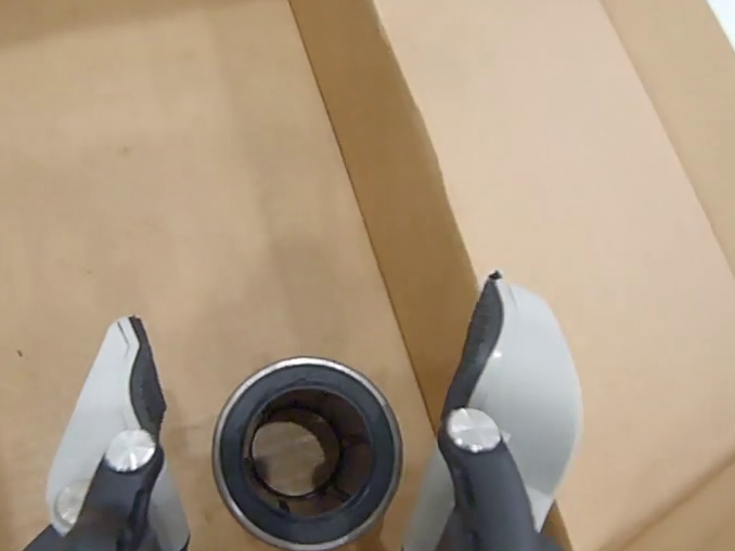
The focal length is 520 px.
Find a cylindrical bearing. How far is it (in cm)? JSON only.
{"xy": [308, 442], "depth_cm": 20.4}
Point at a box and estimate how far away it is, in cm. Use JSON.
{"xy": [249, 73], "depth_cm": 24.0}
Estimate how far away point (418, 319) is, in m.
0.201
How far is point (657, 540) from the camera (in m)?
0.150
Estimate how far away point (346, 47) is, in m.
0.205
